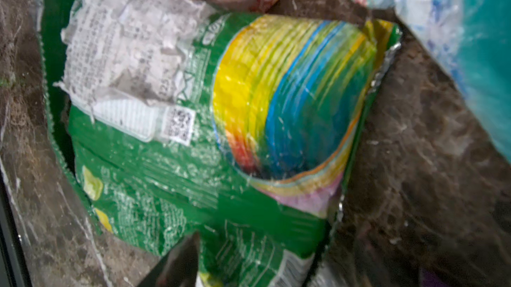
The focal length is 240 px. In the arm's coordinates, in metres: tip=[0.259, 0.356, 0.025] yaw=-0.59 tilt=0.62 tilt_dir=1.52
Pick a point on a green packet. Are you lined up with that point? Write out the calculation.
Green packet: at (206, 136)
Where the gripper would land if it went straight down: (275, 246)
Offset right in the image ≈ -0.013 m
Offset up in the image ≈ 0.042 m
Image right, in the arm's axes = (cos(yaw), sin(yaw)) = (cos(-0.59), sin(-0.59)) = (0.831, -0.556)
Image up, in the arm's axes = (-sin(yaw), cos(yaw)) = (0.556, 0.831)
Move = offset right · image right + offset up · image up = -0.013 · (0.831, -0.556) + 0.042 · (0.556, 0.831) = (0.013, 0.042) m
Goal = tip + move = (0.259, 0.356) + (0.013, 0.042) = (0.272, 0.398) m
Length of the move = √(0.013² + 0.042²) = 0.044 m
Lined up (within 0.02 m)? 0.044 ≥ 0.02, so no
